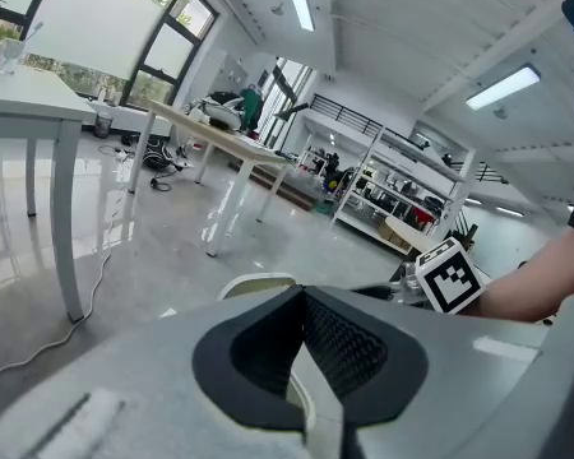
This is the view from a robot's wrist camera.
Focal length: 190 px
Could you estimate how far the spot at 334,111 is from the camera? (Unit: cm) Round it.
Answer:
462 cm.
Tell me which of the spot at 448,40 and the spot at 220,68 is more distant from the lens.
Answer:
The spot at 220,68.
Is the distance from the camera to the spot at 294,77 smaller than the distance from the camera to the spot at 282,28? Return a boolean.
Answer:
False
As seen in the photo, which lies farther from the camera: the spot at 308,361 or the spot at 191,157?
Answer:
The spot at 191,157.
